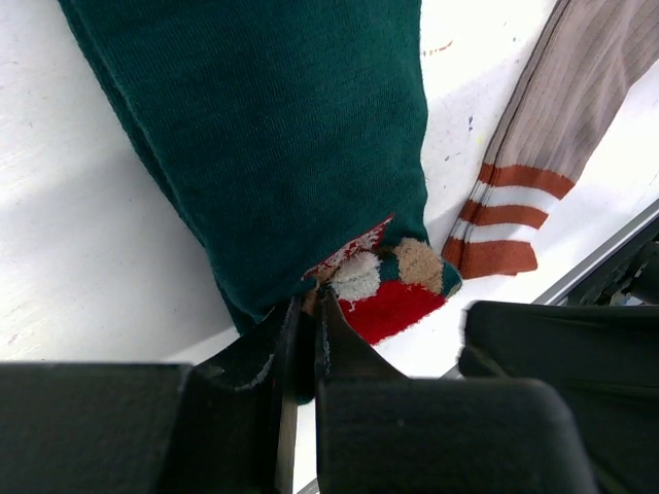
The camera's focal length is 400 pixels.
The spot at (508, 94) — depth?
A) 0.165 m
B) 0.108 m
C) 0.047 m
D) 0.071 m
A
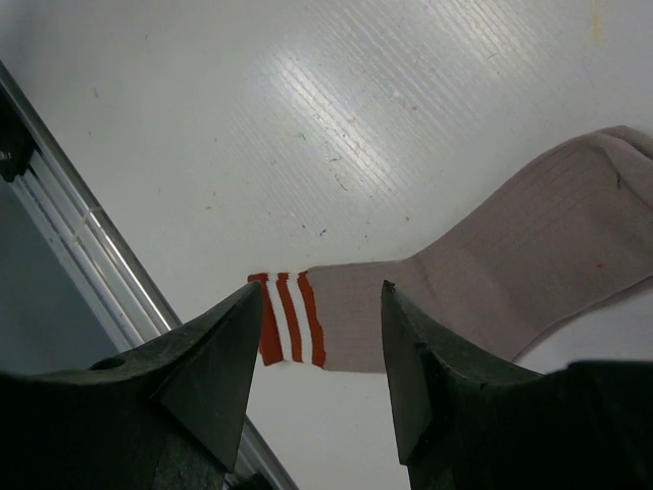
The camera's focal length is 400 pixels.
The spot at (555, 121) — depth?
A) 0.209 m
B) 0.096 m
A
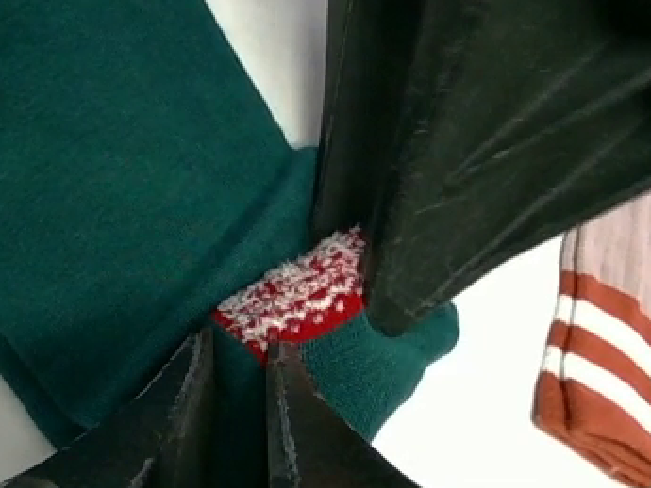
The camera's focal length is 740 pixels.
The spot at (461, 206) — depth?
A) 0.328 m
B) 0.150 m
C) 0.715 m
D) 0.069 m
B
